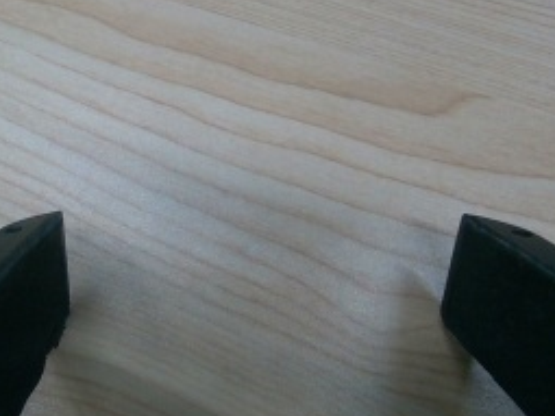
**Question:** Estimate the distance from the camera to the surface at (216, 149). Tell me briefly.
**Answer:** Maybe 12.0 cm.

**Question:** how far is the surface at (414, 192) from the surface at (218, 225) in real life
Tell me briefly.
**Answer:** Approximately 4.8 cm.

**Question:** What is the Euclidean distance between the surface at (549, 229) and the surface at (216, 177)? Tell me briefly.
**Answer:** approx 7.9 cm

